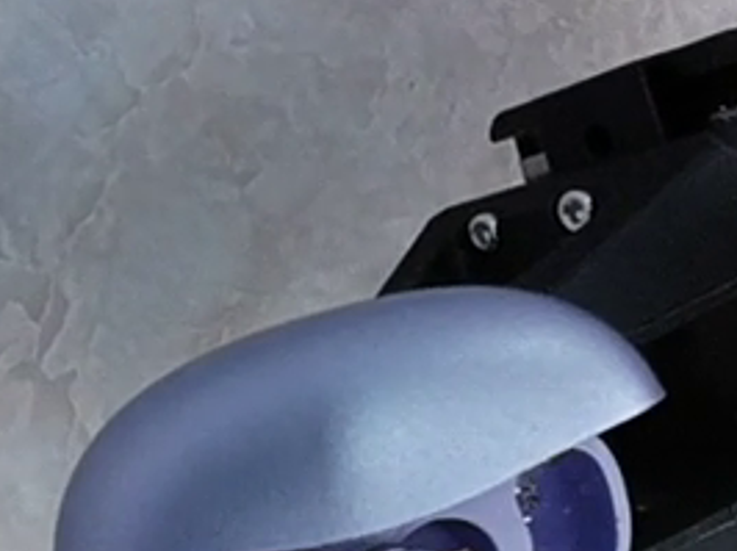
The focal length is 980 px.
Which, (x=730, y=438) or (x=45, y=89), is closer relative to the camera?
(x=730, y=438)

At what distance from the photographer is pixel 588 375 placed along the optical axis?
9.2 cm

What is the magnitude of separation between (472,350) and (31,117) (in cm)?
22.9

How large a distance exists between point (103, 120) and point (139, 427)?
22.4 cm

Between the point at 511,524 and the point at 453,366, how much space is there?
0.029m

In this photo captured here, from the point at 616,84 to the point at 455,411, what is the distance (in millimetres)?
93

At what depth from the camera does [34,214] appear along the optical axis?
0.274 m

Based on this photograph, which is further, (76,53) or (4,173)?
(76,53)

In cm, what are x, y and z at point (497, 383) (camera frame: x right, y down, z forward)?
(1.2, 1.0, 8.9)

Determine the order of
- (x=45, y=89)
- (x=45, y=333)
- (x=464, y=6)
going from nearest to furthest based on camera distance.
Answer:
(x=45, y=333) < (x=45, y=89) < (x=464, y=6)

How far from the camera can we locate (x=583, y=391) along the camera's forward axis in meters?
0.091

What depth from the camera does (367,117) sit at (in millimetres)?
347

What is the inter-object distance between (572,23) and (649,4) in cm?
6.3

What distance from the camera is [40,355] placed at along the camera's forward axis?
26.4 cm

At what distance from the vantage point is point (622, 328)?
0.128 metres

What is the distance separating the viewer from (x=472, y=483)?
8.6cm

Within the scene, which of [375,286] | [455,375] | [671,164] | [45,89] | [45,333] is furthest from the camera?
[375,286]

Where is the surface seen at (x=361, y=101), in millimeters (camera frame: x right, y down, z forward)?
(-2, -62, 348)

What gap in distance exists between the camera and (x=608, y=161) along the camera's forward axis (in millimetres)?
162

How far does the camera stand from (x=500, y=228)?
144 millimetres

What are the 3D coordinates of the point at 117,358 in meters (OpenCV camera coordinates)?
(-0.071, 0.025, 0.276)

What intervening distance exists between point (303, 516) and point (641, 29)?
1.353ft

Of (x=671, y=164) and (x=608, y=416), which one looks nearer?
(x=608, y=416)
